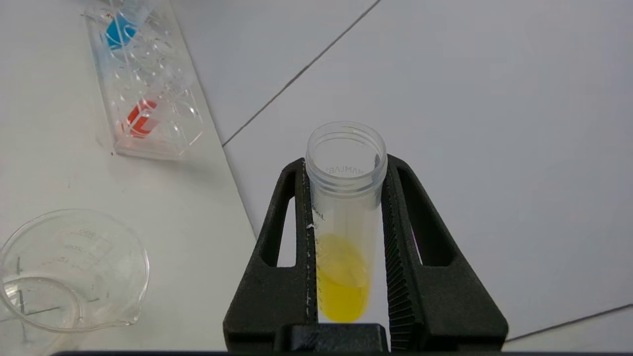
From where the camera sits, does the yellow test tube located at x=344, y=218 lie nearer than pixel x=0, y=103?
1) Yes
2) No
1
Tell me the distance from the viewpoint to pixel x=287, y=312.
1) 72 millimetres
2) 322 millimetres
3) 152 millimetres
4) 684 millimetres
1
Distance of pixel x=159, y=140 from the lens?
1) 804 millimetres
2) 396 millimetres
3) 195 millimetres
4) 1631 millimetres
2
